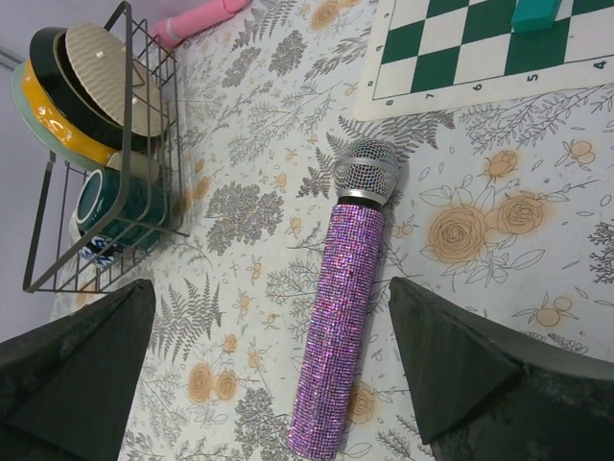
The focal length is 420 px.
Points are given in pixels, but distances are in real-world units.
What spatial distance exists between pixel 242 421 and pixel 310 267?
152 millimetres

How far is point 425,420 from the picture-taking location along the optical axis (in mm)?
118

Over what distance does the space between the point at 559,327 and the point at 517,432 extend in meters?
0.205

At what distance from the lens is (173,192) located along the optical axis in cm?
56.4

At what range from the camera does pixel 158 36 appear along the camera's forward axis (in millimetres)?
689

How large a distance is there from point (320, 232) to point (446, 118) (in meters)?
0.139

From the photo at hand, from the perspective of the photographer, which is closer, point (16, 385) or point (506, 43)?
point (16, 385)

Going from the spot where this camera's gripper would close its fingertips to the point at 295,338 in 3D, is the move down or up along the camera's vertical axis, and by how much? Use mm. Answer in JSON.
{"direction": "down", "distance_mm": 74}

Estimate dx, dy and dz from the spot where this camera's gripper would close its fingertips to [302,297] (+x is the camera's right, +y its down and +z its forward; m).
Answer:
(0.009, 0.039, 0.221)

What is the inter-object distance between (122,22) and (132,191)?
43.1 cm

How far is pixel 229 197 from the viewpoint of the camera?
48.2 centimetres

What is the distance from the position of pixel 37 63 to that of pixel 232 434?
1.638 ft

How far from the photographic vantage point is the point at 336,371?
0.956ft

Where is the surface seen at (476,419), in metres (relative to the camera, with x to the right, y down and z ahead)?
(0.035, 0.039, 0.088)

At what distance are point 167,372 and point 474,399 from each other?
1.420 feet

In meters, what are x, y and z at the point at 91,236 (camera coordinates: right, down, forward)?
(-0.235, 0.007, 0.433)

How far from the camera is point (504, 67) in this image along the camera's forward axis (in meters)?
0.316

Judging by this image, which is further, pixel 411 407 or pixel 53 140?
pixel 53 140

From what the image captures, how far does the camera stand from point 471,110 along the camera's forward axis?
323mm

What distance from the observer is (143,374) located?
486 millimetres

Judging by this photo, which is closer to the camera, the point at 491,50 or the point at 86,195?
the point at 491,50

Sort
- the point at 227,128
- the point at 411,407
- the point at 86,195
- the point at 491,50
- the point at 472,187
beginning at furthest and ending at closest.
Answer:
1. the point at 227,128
2. the point at 86,195
3. the point at 491,50
4. the point at 472,187
5. the point at 411,407

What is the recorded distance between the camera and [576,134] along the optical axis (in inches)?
10.75

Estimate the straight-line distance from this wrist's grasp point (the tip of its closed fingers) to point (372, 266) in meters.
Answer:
0.173

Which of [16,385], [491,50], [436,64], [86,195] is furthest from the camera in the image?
[86,195]

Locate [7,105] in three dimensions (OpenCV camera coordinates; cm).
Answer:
(-61.1, -25.6, 79.5)

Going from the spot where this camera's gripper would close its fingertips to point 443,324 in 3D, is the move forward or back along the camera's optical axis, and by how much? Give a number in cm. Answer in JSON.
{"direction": "back", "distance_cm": 4.5}
